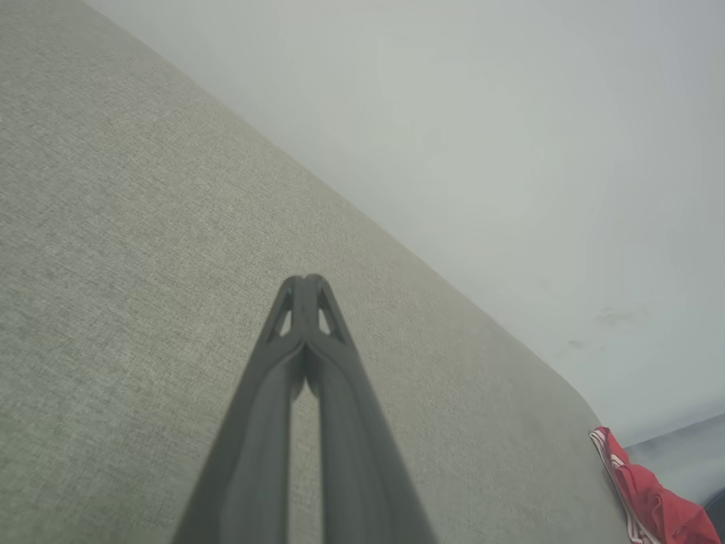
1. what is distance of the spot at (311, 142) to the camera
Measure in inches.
24.0 in
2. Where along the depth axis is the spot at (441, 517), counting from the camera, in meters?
0.251 m
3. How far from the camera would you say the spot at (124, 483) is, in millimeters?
141 mm
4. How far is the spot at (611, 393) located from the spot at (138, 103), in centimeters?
117.6 cm
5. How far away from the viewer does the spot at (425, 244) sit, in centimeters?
73.2 cm
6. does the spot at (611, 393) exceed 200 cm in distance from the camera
No
